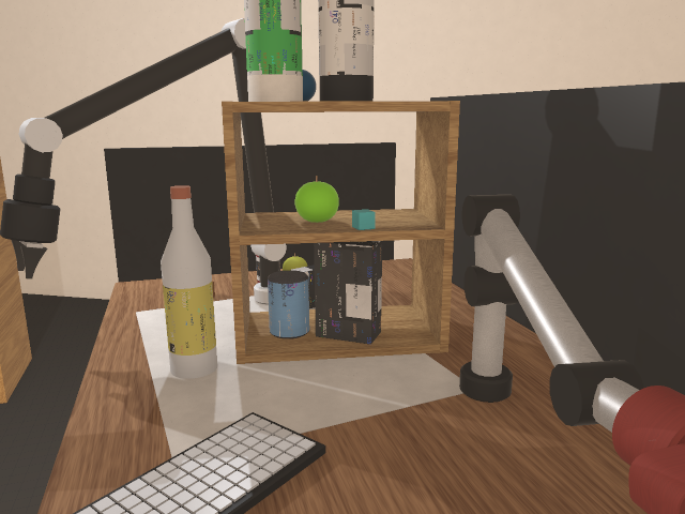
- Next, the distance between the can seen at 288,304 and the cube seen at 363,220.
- 20.5 cm
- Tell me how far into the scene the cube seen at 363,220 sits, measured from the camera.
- 91.4 cm
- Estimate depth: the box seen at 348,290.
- 96.3 cm
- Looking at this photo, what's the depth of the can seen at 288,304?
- 97.8 cm
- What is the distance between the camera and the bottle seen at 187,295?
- 85.1 cm
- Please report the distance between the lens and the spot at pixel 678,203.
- 79.4 cm
